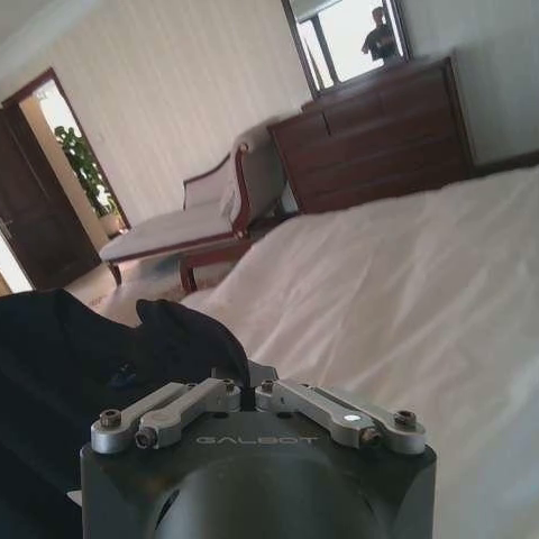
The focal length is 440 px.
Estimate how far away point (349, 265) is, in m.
1.084
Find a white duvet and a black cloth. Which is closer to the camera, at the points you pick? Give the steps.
White duvet: at (436, 303), depth ≈ 81.9 cm
Black cloth: at (381, 45), depth ≈ 283.4 cm
Depths: 81.9 < 283.4
Closer: white duvet
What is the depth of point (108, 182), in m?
4.512
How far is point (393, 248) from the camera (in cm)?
108.8
